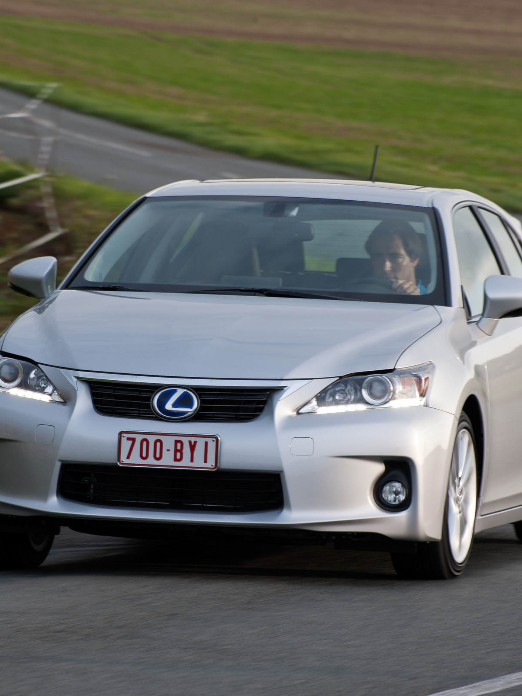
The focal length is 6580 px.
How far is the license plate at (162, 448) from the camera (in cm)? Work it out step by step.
Edges: (118, 448), (218, 453)
Physical span ≈ 34.2 cm
Span in the image = √((218 − 118)² + (453 − 448)²) = 100 px
Depth = focal length × physical span ÷ span in the image = 6580 × 34.2 ÷ 100 = 2250.4 cm
